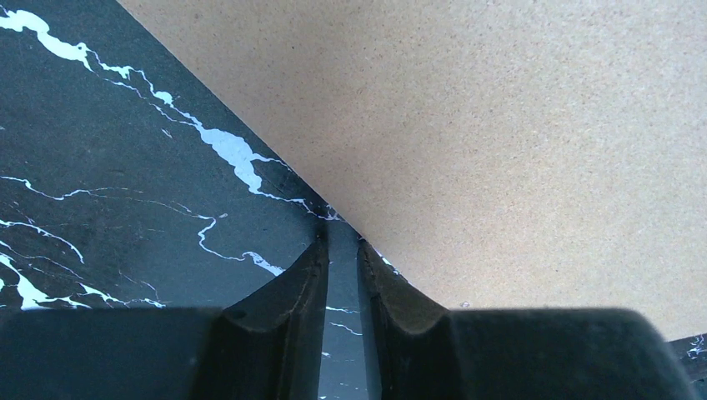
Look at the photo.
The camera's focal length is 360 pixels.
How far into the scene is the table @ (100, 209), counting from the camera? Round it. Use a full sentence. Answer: The image puts the table @ (100, 209) at a depth of 13 cm.
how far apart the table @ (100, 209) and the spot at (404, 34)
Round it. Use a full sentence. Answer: The vector from the table @ (100, 209) to the spot at (404, 34) has a length of 12 cm.
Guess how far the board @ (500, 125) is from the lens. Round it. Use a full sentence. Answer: The z-distance from the camera to the board @ (500, 125) is 11 cm.
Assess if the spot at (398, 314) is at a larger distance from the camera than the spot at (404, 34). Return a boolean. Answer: false
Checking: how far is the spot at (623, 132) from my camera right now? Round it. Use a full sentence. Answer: In camera coordinates, the spot at (623, 132) has a depth of 11 cm.
